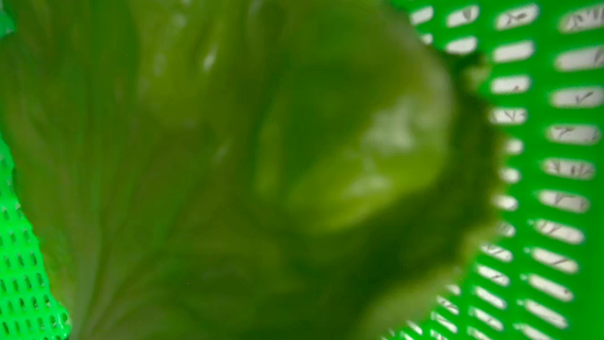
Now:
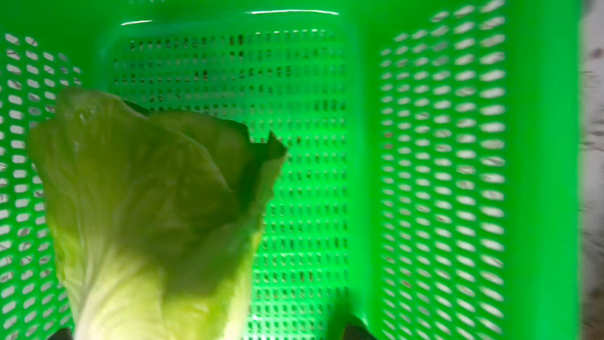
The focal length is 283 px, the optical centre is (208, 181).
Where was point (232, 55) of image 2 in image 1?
out of view
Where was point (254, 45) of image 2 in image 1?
out of view
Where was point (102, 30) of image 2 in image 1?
out of view
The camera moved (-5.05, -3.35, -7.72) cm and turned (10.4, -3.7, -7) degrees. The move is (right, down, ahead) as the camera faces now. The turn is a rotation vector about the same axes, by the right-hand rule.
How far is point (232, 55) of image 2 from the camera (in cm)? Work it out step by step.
Same point in image 1: out of view, so can't triangulate
Depth: about 20.6 cm
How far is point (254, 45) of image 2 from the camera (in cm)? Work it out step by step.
Same point in image 1: out of view, so can't triangulate
Depth: about 20.5 cm
